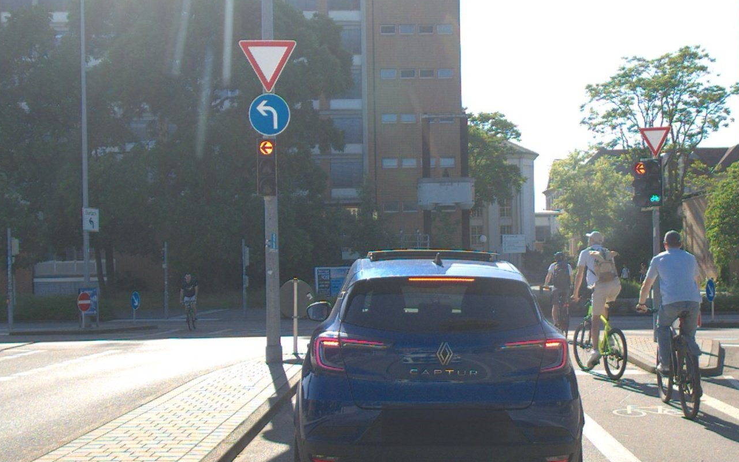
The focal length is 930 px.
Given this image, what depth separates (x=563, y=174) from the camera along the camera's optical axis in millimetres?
78467

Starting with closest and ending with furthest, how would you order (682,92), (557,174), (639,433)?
1. (639,433)
2. (682,92)
3. (557,174)

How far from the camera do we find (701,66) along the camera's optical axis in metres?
67.1

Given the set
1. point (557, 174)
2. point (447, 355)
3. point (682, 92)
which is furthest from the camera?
point (557, 174)

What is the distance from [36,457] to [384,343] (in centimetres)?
365

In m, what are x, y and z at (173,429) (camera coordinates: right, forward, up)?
(-1.67, 8.07, -1.62)

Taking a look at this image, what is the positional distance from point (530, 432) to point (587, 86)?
6533 centimetres

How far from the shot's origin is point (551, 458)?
519 cm

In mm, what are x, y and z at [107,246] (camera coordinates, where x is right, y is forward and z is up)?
(-15479, 56657, -919)

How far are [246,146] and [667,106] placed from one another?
33354 mm

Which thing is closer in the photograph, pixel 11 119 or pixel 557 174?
pixel 11 119

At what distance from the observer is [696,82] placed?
70.0 metres

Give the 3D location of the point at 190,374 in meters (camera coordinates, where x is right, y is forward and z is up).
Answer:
(-2.60, 13.77, -1.99)

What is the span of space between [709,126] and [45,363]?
6046 cm

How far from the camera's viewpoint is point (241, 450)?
7575mm

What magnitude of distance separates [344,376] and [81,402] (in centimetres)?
676

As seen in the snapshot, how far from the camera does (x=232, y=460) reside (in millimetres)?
7243

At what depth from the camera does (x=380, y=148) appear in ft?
262

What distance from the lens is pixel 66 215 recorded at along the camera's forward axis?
173ft

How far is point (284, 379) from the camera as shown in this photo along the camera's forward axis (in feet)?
38.5

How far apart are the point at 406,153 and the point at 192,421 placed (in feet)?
236

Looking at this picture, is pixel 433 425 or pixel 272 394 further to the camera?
pixel 272 394

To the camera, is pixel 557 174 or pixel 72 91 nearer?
pixel 72 91
